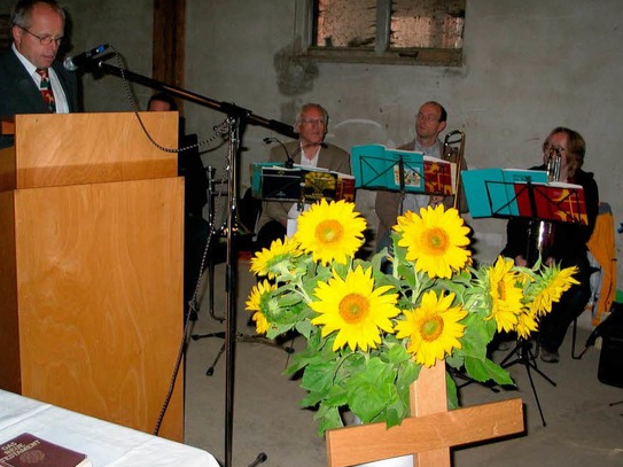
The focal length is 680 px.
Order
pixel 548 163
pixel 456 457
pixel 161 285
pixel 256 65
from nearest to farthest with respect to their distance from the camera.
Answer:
pixel 161 285 → pixel 456 457 → pixel 548 163 → pixel 256 65

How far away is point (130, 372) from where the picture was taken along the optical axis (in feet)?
7.61

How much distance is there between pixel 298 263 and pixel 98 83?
6.54 meters

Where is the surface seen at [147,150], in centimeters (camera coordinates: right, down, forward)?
(-56, -28, 230)

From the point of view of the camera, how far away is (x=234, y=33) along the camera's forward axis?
6469 mm

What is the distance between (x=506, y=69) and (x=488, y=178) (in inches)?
70.9

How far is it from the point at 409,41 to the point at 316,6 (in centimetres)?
97

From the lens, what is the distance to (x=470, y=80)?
5535 mm

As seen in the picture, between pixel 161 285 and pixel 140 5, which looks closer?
pixel 161 285

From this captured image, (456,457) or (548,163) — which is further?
(548,163)

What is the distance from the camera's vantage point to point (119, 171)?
2.24 metres

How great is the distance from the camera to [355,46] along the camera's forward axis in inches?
245

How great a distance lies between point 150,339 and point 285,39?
4.47m

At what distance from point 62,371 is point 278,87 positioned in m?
4.61

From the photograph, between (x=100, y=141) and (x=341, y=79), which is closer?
(x=100, y=141)

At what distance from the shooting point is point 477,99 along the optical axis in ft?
18.1

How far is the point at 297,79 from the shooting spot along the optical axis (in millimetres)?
6245

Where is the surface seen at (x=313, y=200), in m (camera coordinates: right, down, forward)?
(0.01, -0.21, 4.22)

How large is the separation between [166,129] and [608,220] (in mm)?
3548

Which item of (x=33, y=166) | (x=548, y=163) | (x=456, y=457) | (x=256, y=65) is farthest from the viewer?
(x=256, y=65)

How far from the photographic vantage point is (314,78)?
6.18 metres

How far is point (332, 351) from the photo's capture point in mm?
1454

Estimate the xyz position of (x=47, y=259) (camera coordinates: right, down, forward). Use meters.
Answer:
(-0.81, 0.08, 2.04)
